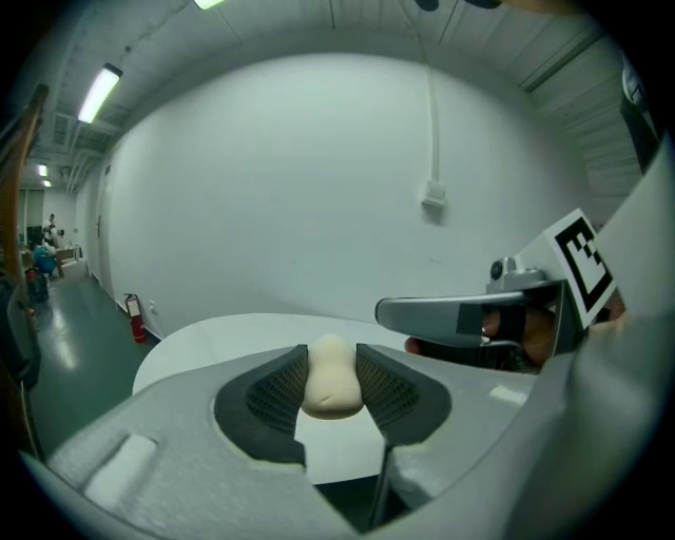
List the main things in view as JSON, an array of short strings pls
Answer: ["gripper with black textured fingers", "pale rounded object", "white table", "black-and-white marker", "second gray device", "hand", "fire extinguisher", "wall outlet box", "ceiling lights", "white wall"]
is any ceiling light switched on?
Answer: Yes, on the left
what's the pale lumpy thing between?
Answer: The gripper's two black fingers
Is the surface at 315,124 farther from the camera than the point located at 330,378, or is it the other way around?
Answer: The surface at 315,124.
